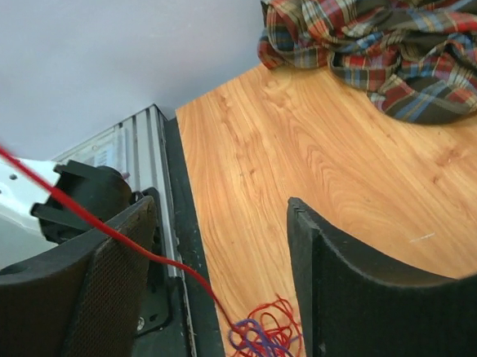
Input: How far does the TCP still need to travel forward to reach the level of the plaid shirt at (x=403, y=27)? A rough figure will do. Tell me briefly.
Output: About 12 inches along the axis.
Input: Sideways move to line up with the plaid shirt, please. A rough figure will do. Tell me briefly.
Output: Roughly 8 inches to the right for the plaid shirt.
